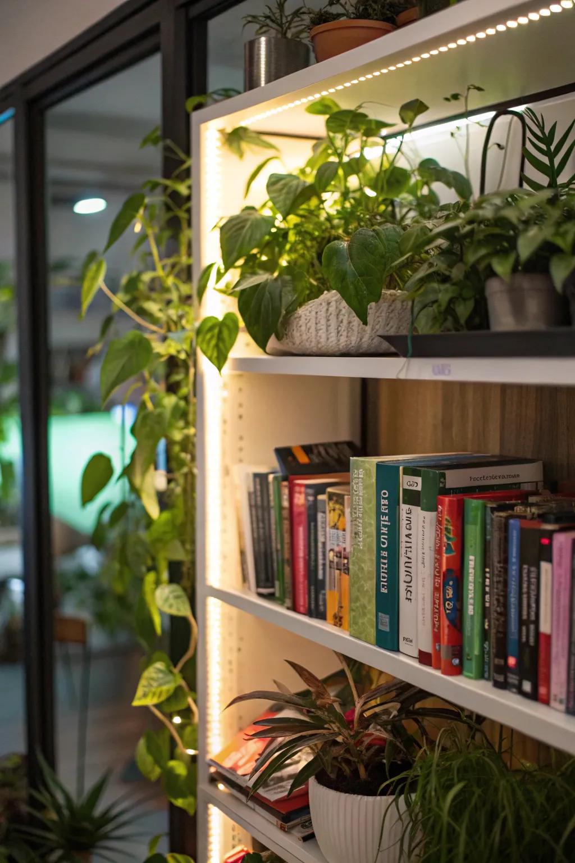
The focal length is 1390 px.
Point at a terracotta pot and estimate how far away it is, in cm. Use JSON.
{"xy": [346, 35], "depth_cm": 185.0}
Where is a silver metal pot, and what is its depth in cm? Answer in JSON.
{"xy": [272, 59], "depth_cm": 199.3}
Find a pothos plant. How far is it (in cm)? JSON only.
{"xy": [328, 221], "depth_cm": 193.6}
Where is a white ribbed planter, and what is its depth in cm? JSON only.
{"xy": [343, 327], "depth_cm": 183.0}
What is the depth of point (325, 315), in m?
1.843
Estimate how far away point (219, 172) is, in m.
2.090
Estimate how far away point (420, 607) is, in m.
1.710
